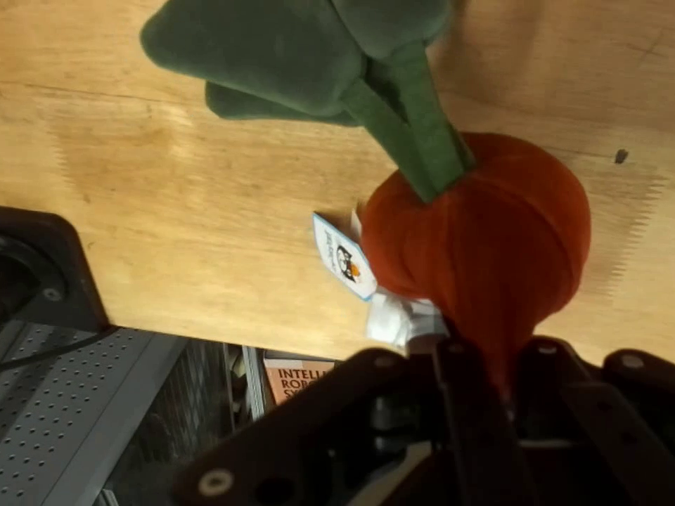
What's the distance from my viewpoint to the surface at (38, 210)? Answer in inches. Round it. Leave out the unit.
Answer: 11
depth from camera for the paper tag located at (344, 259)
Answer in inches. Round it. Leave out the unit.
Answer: 10
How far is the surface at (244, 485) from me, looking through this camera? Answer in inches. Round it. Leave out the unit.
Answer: 3
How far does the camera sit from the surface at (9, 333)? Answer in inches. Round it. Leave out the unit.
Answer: 36
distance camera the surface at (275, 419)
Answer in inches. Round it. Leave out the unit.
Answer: 4
